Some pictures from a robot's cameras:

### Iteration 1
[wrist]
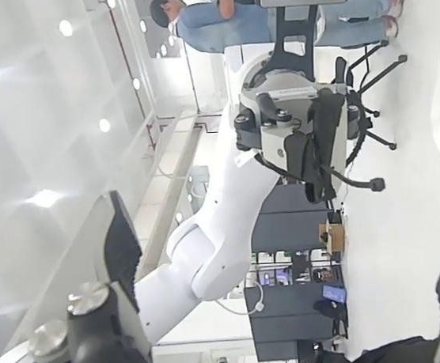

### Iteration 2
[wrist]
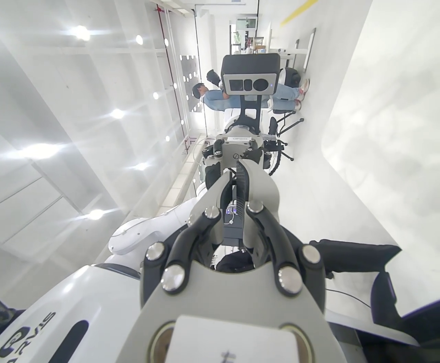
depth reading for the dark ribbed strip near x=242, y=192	12 cm
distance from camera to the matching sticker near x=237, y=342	4 cm
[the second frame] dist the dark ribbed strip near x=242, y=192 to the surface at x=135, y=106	556 cm
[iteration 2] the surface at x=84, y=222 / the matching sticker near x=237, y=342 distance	486 cm
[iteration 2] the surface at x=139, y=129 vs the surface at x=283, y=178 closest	the surface at x=283, y=178
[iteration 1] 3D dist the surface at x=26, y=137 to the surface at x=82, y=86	129 cm
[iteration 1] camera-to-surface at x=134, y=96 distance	697 cm
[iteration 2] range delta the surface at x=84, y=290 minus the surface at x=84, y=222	-312 cm
